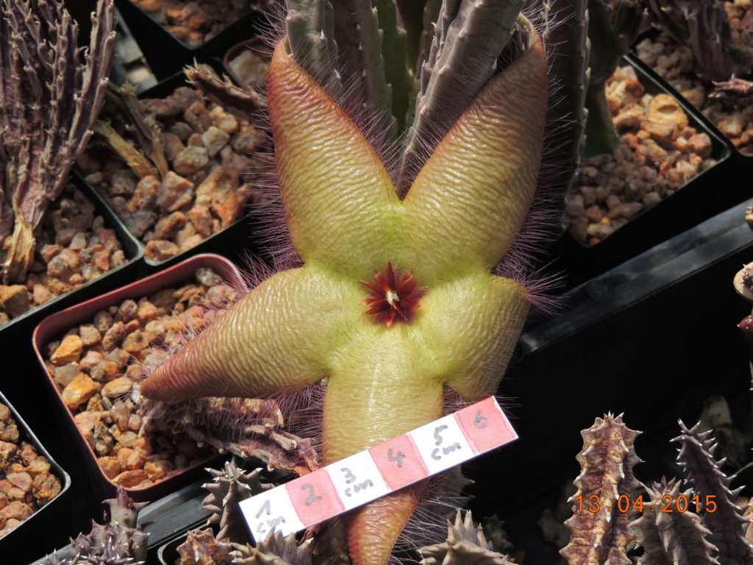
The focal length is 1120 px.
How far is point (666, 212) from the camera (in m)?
0.347
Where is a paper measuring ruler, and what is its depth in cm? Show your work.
Location: (378, 471)
Endpoints: (249, 523), (507, 418)
Size in the image = sqrt((507 - 249)^2 + (523 - 418)^2) = 279 px
Real size ≈ 6.0 cm
Depth = focal length * real size / size in the image = 1120 * 6.0 / 279 = 24.1 cm
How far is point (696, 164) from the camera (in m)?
0.357
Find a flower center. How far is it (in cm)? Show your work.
Location: (391, 296)
Endpoints: (362, 305), (416, 286)
Size in the image = sqrt((416 - 362)^2 + (305 - 286)^2) = 57 px
Real size ≈ 1.3 cm
Depth = focal length * real size / size in the image = 1120 * 1.3 / 57 = 25.5 cm
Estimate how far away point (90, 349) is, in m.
0.326
